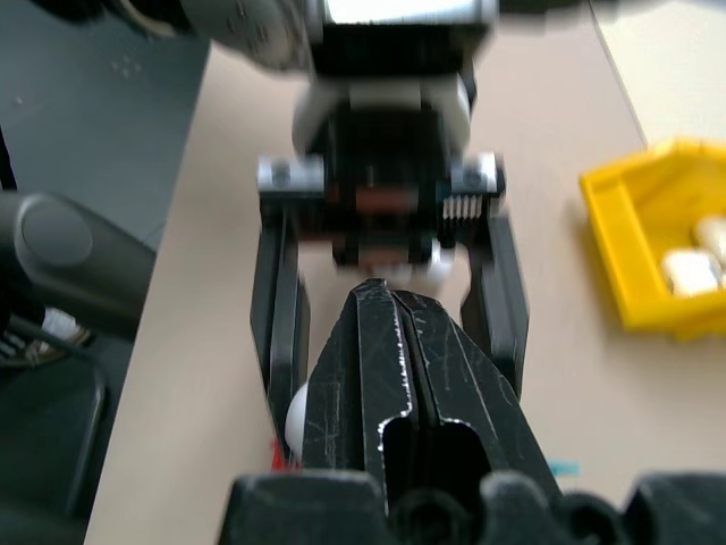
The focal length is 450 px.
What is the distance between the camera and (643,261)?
270mm

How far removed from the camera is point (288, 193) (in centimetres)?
13.2

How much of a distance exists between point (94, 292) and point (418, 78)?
0.360 m

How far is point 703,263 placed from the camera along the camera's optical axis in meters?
0.302

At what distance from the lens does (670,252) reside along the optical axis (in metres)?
0.328

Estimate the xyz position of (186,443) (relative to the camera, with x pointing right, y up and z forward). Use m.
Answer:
(-0.081, -0.081, 0.210)

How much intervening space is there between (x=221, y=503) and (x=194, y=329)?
8.6 cm

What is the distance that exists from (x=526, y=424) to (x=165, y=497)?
193 millimetres

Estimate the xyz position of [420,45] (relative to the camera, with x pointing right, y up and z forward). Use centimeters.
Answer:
(1.6, 5.7, 11.3)

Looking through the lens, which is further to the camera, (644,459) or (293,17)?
(644,459)

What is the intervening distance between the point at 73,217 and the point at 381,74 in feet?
1.164

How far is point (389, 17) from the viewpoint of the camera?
0.103 metres

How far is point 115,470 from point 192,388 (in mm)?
47

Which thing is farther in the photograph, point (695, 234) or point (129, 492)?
point (695, 234)

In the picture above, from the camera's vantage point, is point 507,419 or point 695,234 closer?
point 507,419

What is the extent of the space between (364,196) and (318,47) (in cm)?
4.2

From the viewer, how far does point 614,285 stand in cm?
27.5

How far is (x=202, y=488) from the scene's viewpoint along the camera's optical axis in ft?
0.666

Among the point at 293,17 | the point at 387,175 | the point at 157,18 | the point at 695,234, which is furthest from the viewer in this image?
the point at 695,234

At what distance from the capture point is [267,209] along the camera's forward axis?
0.447 ft

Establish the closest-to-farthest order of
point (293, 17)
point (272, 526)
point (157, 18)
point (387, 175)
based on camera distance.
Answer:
point (272, 526), point (387, 175), point (293, 17), point (157, 18)

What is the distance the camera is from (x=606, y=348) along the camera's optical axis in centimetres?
28.3

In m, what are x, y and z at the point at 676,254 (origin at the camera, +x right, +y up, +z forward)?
(0.219, 0.011, 0.304)
